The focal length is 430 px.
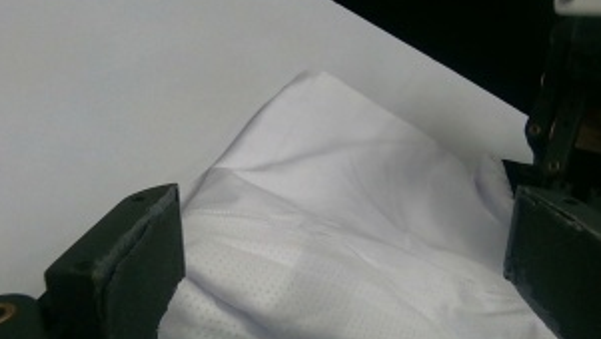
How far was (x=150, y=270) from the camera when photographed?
8.2cm

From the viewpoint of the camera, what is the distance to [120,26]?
283 mm

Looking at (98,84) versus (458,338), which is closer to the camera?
(458,338)

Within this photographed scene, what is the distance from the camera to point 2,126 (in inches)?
7.58

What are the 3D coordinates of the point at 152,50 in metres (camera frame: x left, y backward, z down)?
(0.094, -0.278, -0.075)

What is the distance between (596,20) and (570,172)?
0.264 ft

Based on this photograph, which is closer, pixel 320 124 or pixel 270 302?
pixel 270 302

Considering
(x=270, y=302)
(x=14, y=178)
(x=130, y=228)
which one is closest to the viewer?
(x=130, y=228)

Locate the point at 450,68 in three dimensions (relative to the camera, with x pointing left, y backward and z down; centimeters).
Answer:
(-17.6, -51.0, -11.8)

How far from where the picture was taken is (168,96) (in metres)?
0.253

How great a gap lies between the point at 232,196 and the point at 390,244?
0.305 ft

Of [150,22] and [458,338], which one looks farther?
[150,22]

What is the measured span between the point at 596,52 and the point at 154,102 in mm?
232

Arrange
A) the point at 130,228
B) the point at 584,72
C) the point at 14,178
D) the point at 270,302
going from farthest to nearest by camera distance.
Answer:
the point at 584,72
the point at 14,178
the point at 270,302
the point at 130,228

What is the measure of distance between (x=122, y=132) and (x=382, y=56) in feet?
0.901

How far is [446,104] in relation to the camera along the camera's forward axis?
0.395 meters

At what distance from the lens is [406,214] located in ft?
0.840

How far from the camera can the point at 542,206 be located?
0.089m

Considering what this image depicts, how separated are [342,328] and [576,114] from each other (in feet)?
0.556

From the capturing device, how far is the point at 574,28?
212 mm

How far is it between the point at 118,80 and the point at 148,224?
188mm

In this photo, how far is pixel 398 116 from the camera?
1.117ft

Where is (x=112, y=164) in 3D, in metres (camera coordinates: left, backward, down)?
(0.087, -0.202, -0.002)
